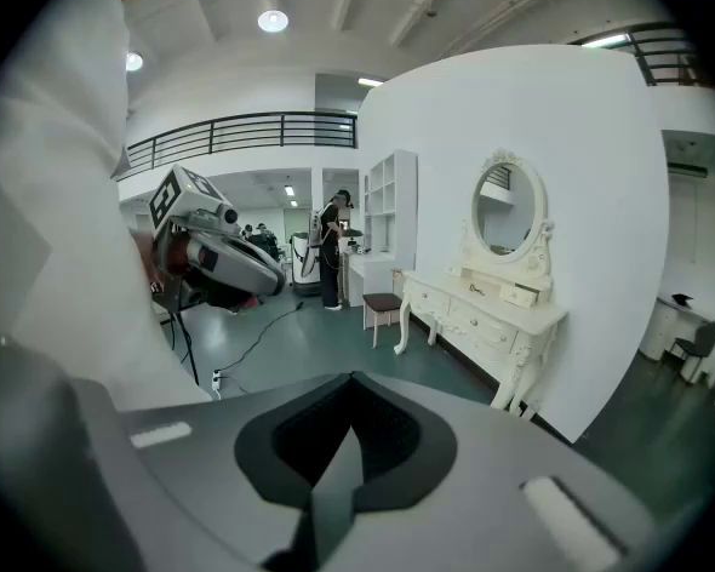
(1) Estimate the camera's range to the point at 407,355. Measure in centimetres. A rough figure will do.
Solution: The camera is 165 cm from the point at 407,355.
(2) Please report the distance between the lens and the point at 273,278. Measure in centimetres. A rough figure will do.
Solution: 16 cm from the camera.
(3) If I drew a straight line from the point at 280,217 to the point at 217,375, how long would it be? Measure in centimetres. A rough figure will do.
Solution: ~414 cm
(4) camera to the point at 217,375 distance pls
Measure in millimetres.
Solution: That's 1269 mm.
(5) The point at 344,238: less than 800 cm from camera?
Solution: yes
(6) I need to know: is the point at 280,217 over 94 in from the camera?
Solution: yes
